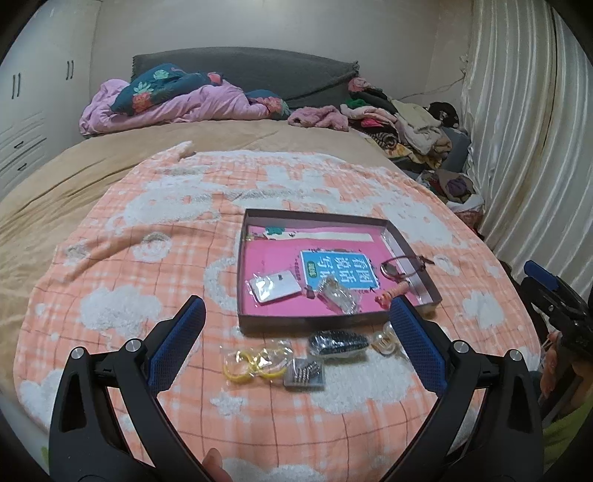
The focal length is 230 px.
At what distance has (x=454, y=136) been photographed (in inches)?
59.04

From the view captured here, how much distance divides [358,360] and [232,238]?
0.280 metres

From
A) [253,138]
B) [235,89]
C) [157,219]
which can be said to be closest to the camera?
[157,219]

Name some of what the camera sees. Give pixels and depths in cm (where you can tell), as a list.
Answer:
- clear bag (337, 296)
- orange checked blanket (111, 259): 29.3 cm
- pink quilt (166, 108): 108.4 cm
- shallow box (315, 219): 44.2 cm
- small stud box (304, 373): 21.4 cm
- black hair clip (339, 342): 24.1 cm

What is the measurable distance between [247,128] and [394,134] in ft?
3.669

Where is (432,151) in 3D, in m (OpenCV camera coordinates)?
(1.116, -0.693, 1.539)

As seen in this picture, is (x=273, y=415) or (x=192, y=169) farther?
(x=192, y=169)

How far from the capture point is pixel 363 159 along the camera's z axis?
0.948m

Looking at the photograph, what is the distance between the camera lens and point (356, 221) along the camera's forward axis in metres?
0.458

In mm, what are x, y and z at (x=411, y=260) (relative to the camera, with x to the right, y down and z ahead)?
(214, 46, 383)

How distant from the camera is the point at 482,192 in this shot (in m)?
1.376

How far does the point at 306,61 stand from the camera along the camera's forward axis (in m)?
1.625

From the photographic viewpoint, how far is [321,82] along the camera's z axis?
1709mm

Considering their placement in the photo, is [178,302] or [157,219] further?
[157,219]

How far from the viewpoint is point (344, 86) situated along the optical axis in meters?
1.743

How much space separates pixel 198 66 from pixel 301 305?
2143mm

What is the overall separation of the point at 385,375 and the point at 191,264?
12.59 inches

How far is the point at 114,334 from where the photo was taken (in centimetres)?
20.2
